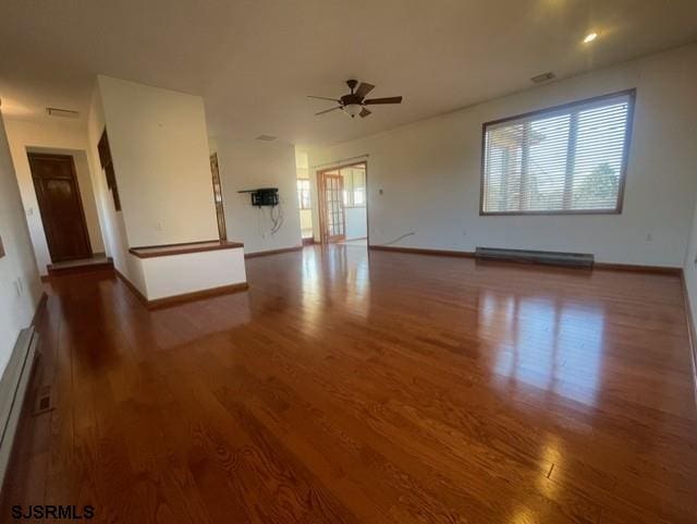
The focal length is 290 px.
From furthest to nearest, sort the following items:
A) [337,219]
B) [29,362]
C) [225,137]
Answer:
[337,219]
[225,137]
[29,362]

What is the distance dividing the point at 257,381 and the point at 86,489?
2.65ft

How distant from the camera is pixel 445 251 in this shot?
5.75 metres

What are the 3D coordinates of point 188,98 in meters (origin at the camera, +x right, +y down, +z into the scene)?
(-2.15, -2.20, 3.85)

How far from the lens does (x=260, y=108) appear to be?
15.0 feet

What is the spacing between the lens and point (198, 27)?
257cm

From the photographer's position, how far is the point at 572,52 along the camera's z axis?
3.32 meters

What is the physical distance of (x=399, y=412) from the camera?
146 cm

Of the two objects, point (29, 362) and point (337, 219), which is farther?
point (337, 219)

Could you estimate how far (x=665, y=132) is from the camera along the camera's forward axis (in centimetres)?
349

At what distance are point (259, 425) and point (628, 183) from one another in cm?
510

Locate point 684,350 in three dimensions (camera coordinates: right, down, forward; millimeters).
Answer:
(2250, 591, 1915)

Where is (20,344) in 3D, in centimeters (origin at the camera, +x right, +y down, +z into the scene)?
(-236, 59, 205)

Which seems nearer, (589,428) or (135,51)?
(589,428)

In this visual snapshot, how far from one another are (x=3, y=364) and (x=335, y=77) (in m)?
4.02

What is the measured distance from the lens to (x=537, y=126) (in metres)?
4.39

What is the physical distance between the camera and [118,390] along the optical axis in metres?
1.72

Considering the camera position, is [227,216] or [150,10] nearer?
[150,10]

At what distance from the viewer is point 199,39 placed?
275 centimetres

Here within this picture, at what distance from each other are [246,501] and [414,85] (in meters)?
4.67

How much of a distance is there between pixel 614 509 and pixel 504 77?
4618mm

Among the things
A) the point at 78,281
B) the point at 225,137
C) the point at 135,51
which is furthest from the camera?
the point at 225,137

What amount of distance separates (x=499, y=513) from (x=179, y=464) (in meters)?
1.23
